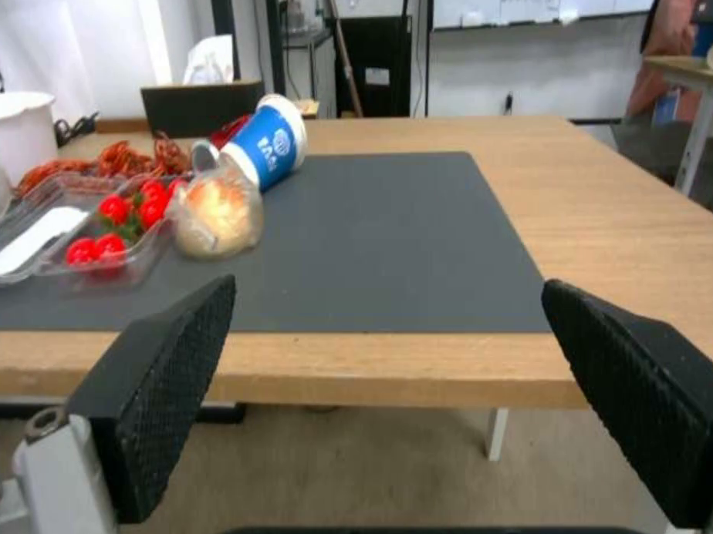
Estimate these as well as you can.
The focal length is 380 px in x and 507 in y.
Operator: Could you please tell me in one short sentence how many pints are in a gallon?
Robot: There are eight pints in a gallon.
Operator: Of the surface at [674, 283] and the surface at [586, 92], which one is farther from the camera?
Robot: surface at [586, 92]
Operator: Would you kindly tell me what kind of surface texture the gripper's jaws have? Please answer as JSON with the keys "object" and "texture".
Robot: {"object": "gripper jaws", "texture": "bumpy, textured"}
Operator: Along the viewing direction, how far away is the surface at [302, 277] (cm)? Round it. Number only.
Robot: 33
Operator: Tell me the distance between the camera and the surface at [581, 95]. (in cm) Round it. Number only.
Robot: 271
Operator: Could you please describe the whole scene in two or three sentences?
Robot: A wooden table with a flat mat on it stands in a room with a whiteboard on the far wall. Items including a paper cup, a bread roll in a clear bag and a plastic container of tomatoes are grouped on the left side, while most of the mat is empty. The two jaws of a gripper are visible at the left and right edges of the view.
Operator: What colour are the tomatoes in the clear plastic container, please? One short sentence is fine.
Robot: The tomatoes are red.
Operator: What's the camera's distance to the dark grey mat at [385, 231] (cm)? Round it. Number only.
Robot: 39
